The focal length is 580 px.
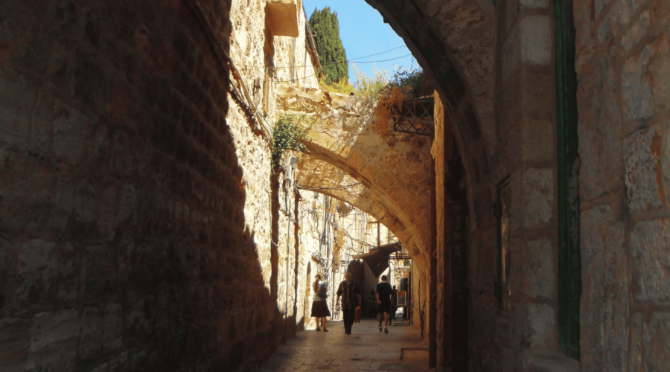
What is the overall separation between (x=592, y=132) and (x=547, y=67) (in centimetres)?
93

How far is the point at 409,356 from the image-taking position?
875 centimetres

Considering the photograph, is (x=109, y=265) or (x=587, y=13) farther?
(x=109, y=265)

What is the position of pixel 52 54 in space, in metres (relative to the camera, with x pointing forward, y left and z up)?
(2.35, 1.13, 0.53)

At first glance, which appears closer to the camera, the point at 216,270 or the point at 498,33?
the point at 498,33

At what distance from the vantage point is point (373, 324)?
58.6ft

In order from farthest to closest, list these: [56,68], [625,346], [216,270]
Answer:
[216,270], [56,68], [625,346]

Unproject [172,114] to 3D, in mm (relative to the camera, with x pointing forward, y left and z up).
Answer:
(3817, 1057, 465)

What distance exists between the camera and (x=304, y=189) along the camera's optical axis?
12581 mm

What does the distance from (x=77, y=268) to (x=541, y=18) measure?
2302mm

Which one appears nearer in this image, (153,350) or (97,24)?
(97,24)

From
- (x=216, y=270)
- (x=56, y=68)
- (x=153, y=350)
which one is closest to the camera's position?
(x=56, y=68)

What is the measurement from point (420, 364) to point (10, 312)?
6.67 metres

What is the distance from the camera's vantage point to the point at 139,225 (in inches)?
130

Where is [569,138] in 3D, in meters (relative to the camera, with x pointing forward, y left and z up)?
(2.29, -0.95, 0.19)

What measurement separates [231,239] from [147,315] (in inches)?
91.5

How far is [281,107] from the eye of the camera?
10.0 meters

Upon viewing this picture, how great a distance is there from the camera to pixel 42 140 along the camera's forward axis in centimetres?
229

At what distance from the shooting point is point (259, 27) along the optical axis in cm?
703

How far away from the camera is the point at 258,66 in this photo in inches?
279

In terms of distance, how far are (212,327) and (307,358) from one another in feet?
12.4

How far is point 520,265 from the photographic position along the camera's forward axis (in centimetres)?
239

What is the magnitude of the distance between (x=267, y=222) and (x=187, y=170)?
13.3ft
